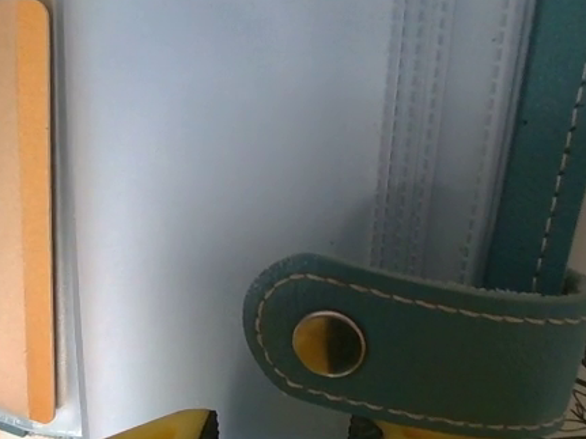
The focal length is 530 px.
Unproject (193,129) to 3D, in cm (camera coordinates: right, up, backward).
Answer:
(-1.5, 1.4, -8.2)

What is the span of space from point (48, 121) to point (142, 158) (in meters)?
0.022

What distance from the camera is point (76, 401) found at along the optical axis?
0.109 metres

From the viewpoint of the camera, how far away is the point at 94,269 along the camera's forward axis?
93 millimetres

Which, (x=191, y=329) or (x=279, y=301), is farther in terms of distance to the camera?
(x=191, y=329)

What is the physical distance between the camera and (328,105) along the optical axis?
0.076 meters

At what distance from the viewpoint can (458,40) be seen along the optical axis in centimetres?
7.1

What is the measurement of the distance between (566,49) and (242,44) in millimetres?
43

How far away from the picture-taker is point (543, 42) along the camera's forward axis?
6.9 cm

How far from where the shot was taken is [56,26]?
89 millimetres

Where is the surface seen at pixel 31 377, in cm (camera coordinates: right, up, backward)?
(-5.5, -3.3, -10.9)

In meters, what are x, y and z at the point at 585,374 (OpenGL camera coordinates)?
(0.046, -0.025, -0.084)

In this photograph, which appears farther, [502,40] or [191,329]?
[191,329]

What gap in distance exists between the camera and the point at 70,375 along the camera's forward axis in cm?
10.7

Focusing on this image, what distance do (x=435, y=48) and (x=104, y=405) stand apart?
0.086 meters

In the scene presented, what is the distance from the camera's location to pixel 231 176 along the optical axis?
82 mm

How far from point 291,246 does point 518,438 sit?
0.041m

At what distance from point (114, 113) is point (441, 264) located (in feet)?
0.183

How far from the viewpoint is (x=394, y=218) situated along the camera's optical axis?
0.078 m

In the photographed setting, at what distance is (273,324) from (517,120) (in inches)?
1.68
